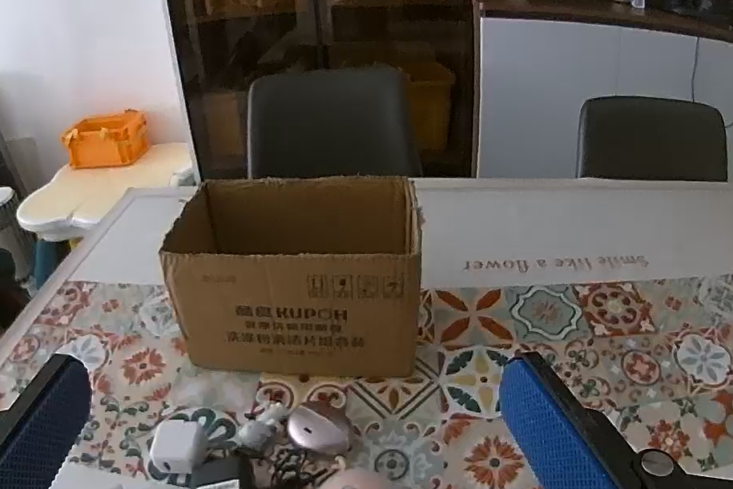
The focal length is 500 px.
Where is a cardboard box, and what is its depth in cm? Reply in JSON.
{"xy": [280, 274], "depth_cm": 41.9}
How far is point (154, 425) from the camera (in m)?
0.449
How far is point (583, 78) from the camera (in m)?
1.083
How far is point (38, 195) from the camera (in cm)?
160.5
